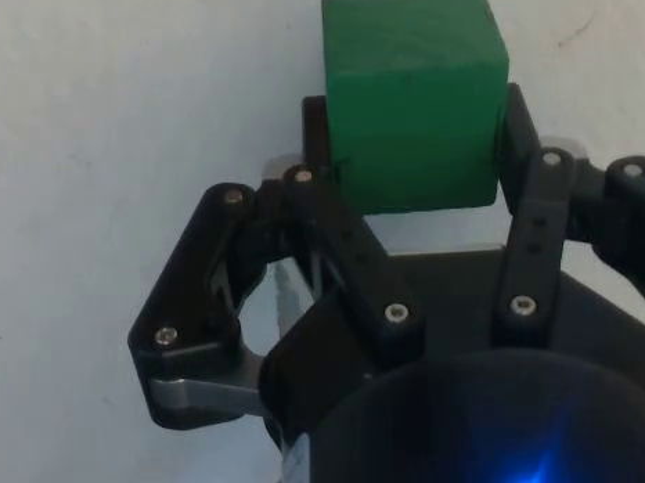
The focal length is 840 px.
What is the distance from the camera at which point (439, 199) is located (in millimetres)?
222

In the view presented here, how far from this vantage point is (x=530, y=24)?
1.119ft

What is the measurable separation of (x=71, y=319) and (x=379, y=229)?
0.583 ft

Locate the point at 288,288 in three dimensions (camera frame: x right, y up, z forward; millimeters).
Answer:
(-17, -24, 424)

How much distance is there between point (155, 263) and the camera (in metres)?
0.427

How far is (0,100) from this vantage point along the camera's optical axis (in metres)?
0.375

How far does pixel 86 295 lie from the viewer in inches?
17.43

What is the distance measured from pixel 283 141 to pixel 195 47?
5.7 centimetres

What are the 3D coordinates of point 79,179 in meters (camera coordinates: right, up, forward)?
(-0.116, 0.030, 0.399)

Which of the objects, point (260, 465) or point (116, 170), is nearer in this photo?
point (116, 170)

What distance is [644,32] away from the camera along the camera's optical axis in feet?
1.117

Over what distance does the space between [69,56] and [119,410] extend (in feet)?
0.739

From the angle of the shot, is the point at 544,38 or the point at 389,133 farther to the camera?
the point at 544,38

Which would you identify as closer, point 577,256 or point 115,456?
point 577,256

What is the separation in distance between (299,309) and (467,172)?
22.8cm

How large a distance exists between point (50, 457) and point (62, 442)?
0.019m

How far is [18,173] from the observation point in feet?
1.307

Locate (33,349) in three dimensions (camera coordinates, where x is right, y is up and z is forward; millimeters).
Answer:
(-162, -61, 469)

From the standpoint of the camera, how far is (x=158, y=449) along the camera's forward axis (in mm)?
515

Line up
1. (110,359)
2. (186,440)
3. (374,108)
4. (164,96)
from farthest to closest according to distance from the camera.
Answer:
(186,440)
(110,359)
(164,96)
(374,108)

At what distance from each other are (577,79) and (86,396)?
1.052 ft

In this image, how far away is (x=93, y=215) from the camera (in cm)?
41.1

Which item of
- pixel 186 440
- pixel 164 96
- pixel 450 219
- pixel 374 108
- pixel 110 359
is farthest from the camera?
pixel 186 440
